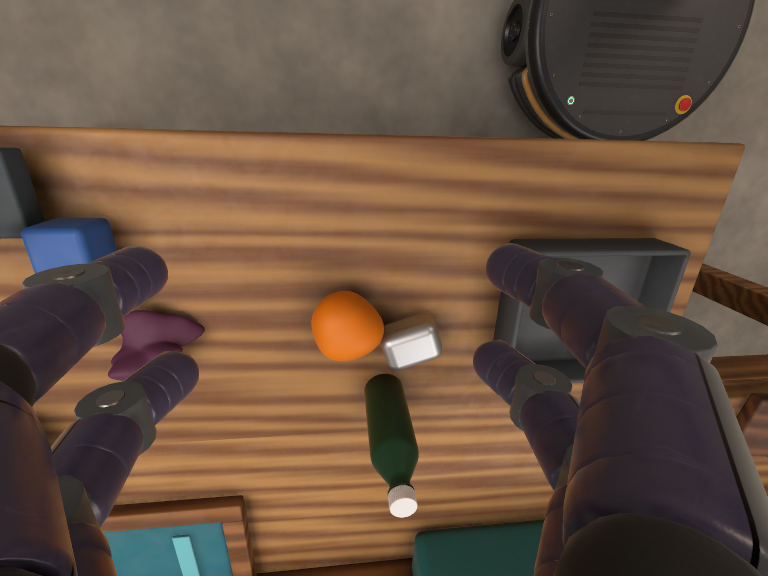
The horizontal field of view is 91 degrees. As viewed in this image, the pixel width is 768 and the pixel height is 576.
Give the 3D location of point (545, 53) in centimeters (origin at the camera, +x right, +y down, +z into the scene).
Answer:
(41.0, -59.5, 95.4)

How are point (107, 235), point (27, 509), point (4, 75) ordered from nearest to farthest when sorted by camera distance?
point (27, 509) < point (107, 235) < point (4, 75)

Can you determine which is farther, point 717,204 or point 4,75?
point 4,75

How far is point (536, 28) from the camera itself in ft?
3.068

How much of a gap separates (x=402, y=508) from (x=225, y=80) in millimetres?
1224

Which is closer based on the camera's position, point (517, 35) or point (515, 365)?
point (515, 365)

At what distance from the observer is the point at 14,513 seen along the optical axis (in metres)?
0.043

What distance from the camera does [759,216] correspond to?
1.501 meters

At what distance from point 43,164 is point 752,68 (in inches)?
76.30

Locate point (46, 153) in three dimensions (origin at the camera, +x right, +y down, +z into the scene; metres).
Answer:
(-0.367, -0.146, 0.408)

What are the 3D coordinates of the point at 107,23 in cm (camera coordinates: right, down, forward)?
(-76.6, -73.2, 104.1)

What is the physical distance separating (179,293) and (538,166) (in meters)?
0.486

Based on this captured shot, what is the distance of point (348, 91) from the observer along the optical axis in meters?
1.170

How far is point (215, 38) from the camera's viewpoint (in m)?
1.081

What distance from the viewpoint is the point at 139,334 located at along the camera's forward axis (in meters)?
0.464

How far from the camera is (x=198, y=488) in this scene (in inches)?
24.32

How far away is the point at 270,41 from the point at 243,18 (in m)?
0.088

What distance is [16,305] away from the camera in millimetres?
85

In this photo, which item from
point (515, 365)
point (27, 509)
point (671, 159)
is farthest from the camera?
point (671, 159)

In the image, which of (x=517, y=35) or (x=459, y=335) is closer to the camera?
(x=459, y=335)

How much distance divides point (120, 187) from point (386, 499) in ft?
2.074

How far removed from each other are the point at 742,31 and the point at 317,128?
1184mm

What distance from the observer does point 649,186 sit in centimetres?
49.9
